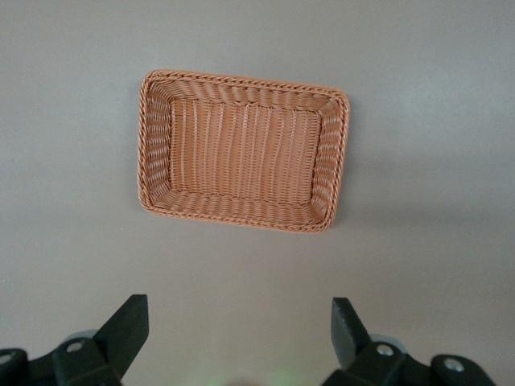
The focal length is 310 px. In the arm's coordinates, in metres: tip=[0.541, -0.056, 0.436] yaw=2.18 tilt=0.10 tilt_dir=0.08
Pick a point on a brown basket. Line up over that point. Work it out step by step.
Brown basket: pixel (238, 150)
Where the gripper would land: (265, 190)
Gap right in the image ≈ -0.049 m
Gap up in the image ≈ 0.075 m
Image right, in the arm's axes = (cos(yaw), sin(yaw)) = (cos(2.18), sin(2.18)) = (-0.572, 0.820)
Image up, in the arm's axes = (-sin(yaw), cos(yaw)) = (-0.820, -0.572)
Move = gap right * image right + gap up * image up = -0.049 * (-0.572, 0.820) + 0.075 * (-0.820, -0.572) = (-0.033, -0.083) m
New position = tip + move = (0.541, -0.056) + (-0.033, -0.083) = (0.508, -0.139) m
Distance to move = sqrt((-0.033)^2 + (-0.083)^2) = 0.089 m
Lined up to begin with (within 0.02 m)? 0.089 >= 0.02, so no
